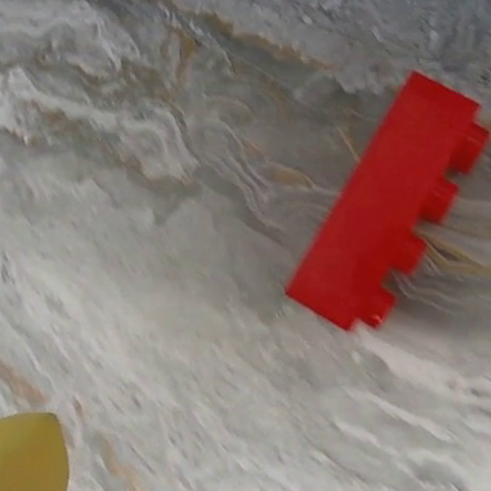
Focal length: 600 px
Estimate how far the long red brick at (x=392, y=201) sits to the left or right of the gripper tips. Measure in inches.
right 0.8
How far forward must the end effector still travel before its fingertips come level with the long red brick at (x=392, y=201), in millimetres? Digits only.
61
